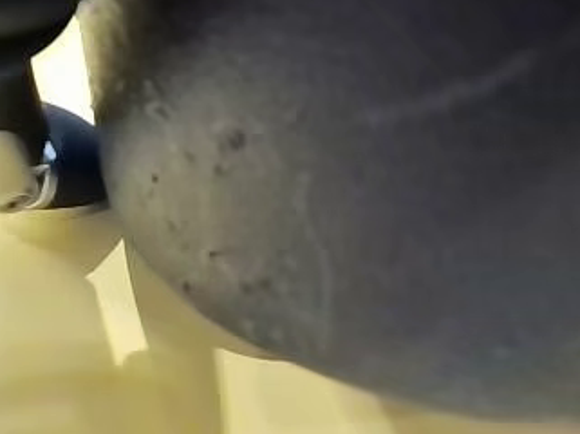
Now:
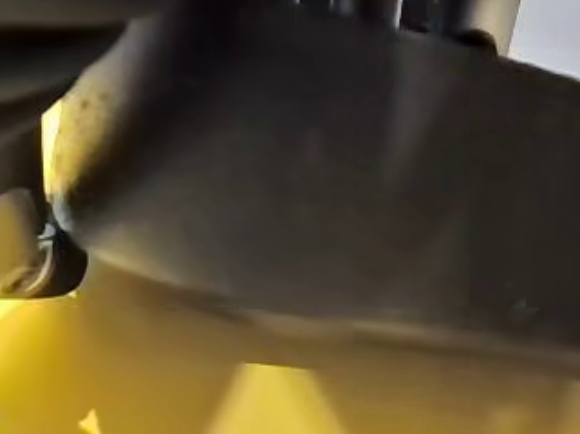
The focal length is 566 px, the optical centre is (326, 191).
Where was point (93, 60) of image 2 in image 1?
on the gripper
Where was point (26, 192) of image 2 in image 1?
on the gripper
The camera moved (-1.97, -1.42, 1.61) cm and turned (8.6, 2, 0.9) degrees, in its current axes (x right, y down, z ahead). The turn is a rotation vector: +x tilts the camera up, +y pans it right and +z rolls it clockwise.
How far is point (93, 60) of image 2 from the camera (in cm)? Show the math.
Match in image 1: it moves with the camera, so can't triangulate
Depth by eye: about 6.9 cm
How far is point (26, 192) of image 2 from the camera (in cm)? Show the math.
Match in image 1: it moves with the camera, so can't triangulate
Depth by eye: about 9.6 cm
